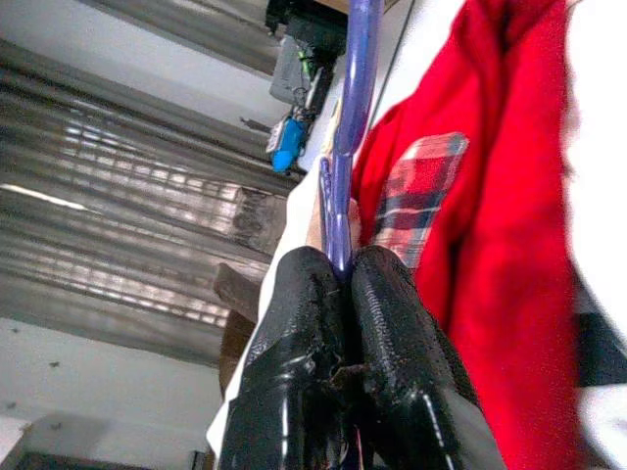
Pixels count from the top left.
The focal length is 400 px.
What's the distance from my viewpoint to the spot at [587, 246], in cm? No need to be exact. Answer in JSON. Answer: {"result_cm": 16}
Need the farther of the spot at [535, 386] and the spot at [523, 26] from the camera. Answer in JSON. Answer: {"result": "spot at [523, 26]"}
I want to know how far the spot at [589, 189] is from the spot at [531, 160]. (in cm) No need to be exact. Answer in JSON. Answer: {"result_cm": 3}
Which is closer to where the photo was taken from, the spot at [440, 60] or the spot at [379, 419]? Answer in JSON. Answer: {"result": "spot at [379, 419]"}
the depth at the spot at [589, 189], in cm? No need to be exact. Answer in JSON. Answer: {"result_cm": 17}
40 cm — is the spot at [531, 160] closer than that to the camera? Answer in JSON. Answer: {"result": true}
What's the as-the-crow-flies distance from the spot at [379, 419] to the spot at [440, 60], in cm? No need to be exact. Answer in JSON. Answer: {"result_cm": 26}
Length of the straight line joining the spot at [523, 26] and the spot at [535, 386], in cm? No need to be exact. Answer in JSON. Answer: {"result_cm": 20}
